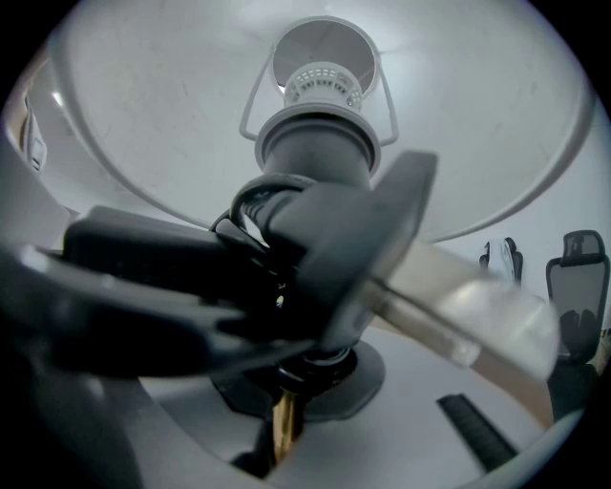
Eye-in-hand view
The scene depth at pixel (389, 344) is 19.2 inches.
